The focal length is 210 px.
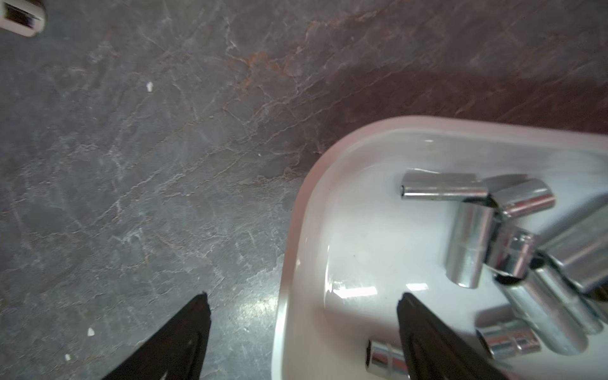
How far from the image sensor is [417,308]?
81 mm

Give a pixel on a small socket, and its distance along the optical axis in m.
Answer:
(383, 357), 0.159 m

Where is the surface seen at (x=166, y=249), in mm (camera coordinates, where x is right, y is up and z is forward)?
(-119, -52, 189)

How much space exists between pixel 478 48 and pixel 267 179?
16.0cm

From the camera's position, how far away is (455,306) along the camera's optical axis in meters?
0.15

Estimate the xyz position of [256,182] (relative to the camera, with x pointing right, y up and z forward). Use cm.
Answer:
(-3.5, 0.3, 16.9)

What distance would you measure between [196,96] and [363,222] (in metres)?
0.16

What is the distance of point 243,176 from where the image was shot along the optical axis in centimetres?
17.1

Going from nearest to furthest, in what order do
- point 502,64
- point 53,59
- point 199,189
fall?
1. point 502,64
2. point 199,189
3. point 53,59

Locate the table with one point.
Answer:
[131, 197]

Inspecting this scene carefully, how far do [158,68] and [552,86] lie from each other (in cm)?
27.6

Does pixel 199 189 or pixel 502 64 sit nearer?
pixel 502 64

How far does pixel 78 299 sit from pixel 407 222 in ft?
1.04

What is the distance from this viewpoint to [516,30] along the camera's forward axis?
0.13 meters

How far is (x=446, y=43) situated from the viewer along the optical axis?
135 mm

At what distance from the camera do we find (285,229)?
16.7 cm

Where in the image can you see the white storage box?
(298, 211)

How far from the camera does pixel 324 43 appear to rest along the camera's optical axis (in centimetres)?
15.0

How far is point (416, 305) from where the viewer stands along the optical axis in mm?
83

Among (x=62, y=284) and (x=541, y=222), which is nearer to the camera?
(x=541, y=222)
